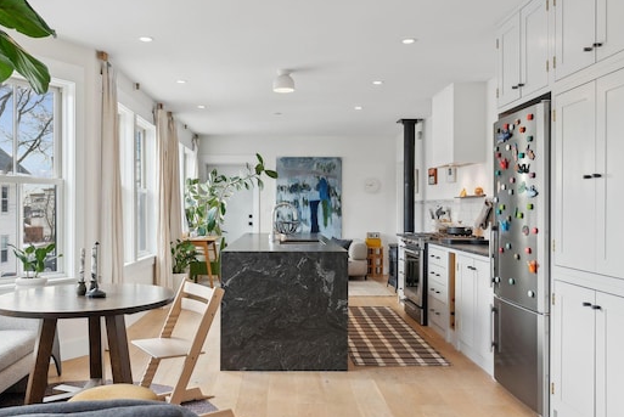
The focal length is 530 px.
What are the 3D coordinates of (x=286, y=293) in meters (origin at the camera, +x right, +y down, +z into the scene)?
(-0.19, 0.63, 3.91)

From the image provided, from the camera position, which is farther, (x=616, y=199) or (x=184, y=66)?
(x=184, y=66)

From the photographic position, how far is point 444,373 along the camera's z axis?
3.94m

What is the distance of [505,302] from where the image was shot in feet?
11.5

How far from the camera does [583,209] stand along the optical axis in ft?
8.87

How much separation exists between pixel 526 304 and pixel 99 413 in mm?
2796

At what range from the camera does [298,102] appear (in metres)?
6.62

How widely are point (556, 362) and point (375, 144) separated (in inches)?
274

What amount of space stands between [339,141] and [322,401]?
22.1ft

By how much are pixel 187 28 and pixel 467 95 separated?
3.10 meters

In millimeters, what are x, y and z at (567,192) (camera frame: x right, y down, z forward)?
(1350, -84, 2846)

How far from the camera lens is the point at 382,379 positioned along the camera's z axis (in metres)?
3.77

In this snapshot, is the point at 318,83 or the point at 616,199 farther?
the point at 318,83

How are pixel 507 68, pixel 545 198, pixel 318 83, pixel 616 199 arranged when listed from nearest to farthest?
pixel 616 199 < pixel 545 198 < pixel 507 68 < pixel 318 83

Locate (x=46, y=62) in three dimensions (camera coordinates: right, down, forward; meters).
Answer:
(-2.06, -1.13, 3.98)

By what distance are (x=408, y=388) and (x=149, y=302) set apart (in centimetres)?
190

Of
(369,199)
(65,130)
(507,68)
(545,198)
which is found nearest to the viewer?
(545,198)

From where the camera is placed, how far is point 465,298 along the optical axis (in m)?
4.42

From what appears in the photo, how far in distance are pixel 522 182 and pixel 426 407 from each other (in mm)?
1492

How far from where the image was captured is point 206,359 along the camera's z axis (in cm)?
421

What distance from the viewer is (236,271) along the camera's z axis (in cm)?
389

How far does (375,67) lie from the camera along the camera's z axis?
496 cm

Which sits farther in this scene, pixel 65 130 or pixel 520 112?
pixel 65 130
